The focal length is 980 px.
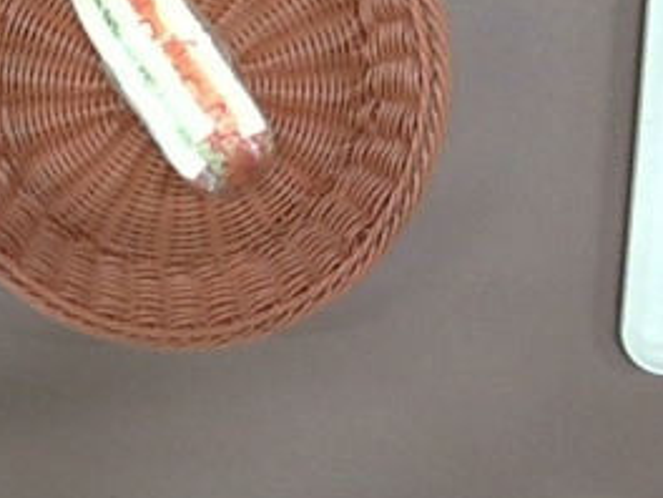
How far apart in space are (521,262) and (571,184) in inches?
2.22

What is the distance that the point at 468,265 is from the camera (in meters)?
0.63

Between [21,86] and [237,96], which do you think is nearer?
[237,96]

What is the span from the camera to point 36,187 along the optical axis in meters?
0.56

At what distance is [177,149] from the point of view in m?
0.46

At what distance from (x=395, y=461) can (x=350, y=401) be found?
5.4 centimetres

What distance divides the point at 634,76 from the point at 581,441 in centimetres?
23.9

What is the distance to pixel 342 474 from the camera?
65.9 cm

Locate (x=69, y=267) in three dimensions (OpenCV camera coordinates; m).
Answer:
(-0.156, 0.011, 0.561)

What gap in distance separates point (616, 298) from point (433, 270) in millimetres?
120

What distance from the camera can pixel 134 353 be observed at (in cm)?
61.4

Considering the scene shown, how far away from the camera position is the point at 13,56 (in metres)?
0.54

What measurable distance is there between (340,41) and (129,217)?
161 millimetres

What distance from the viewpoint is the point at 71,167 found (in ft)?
1.85

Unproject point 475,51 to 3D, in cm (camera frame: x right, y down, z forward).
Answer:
(8.2, -11.6, 59.8)

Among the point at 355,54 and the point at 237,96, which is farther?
the point at 355,54

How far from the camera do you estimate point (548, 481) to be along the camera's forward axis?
684mm

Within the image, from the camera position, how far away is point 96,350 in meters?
0.61

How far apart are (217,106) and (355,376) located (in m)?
0.24

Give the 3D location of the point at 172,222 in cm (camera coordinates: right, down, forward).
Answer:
(-9.7, -1.6, 58.2)
